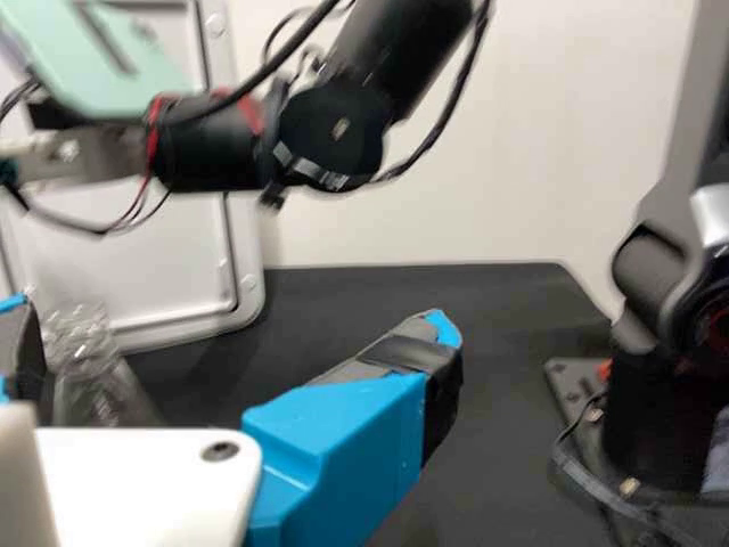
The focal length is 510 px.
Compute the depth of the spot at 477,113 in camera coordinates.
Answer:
67.8 centimeters.
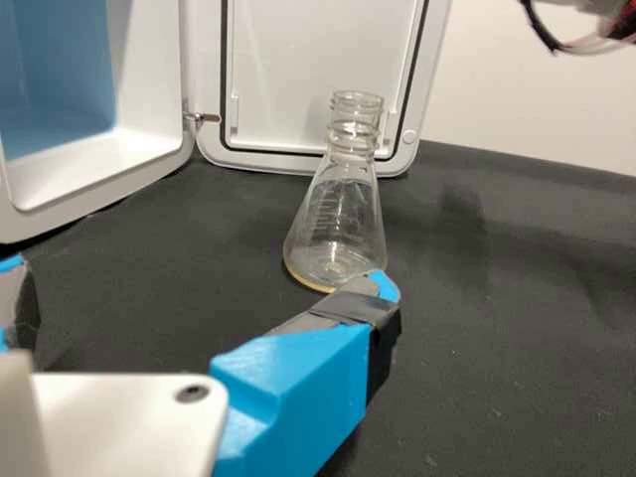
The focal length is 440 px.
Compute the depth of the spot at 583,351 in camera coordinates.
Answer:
29.4 centimeters.
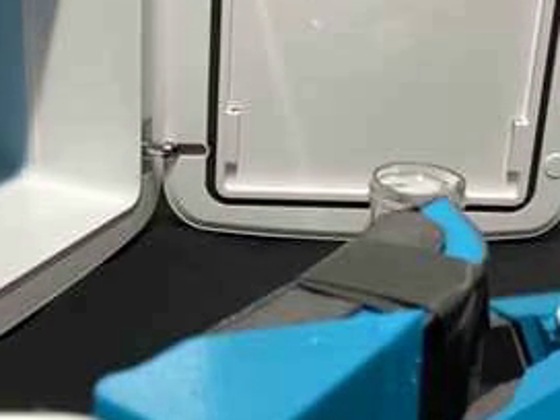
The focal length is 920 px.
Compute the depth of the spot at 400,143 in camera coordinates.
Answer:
57.6 centimeters.
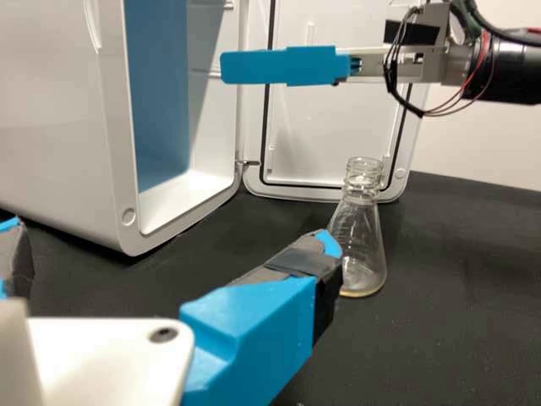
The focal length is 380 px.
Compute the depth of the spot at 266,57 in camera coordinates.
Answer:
30.8 centimeters.
